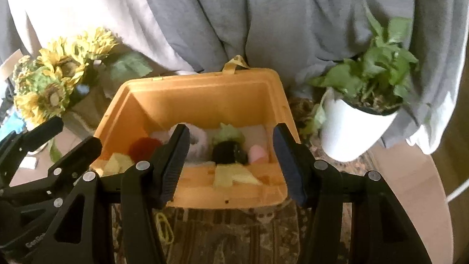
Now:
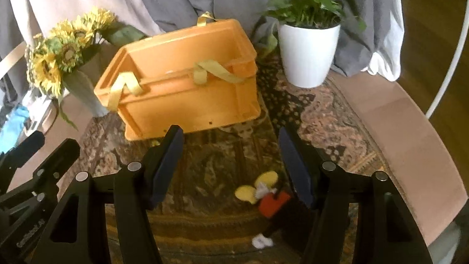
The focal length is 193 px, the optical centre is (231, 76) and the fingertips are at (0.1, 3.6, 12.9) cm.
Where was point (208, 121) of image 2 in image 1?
[224, 200]
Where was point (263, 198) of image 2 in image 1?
out of view
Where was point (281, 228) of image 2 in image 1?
out of view
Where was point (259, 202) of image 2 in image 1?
out of view
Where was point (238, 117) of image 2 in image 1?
[259, 199]
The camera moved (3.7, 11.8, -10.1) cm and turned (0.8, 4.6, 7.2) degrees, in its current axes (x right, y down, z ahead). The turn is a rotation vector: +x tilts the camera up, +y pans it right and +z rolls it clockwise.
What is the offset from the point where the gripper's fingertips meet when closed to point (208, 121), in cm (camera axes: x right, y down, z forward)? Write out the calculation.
Match in image 1: (224, 200)
Lens distortion: too large to triangulate
Depth by eye ≈ 36.5 cm
Right of the camera ≈ -4.3 cm
Down from the camera ≈ 8.7 cm
From the fingertips = (right, down, depth) - fingertips = (-4.3, 8.7, 36.5) - (0.1, 3.6, 12.9) = (-4.4, 5.1, 23.6) cm
Would closing now pinch that exact spot? no
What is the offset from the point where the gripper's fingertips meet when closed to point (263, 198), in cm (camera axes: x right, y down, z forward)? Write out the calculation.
Match in image 1: out of view, so can't triangulate
Depth by eye ≈ 21.4 cm
Right of the camera ≈ 4.2 cm
Down from the camera ≈ 15.9 cm
From the fingertips = (right, down, depth) - fingertips = (4.2, 15.9, 21.4) - (0.1, 3.6, 12.9) = (4.1, 12.3, 8.5) cm
Would closing now pinch that exact spot? no
